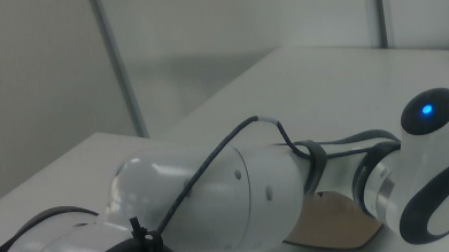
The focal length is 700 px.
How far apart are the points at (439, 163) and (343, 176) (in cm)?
13.4
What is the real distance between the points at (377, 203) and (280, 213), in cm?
19.2
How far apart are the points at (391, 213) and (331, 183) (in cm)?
9.2
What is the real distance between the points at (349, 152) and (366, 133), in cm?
4.5
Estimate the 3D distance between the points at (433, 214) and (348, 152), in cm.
13.9
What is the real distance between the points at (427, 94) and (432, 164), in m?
0.08
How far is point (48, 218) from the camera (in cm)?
66.3
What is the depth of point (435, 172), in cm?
78.7
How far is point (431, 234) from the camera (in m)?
0.81
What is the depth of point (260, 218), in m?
0.65
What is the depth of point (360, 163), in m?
0.86
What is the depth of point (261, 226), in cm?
65.9
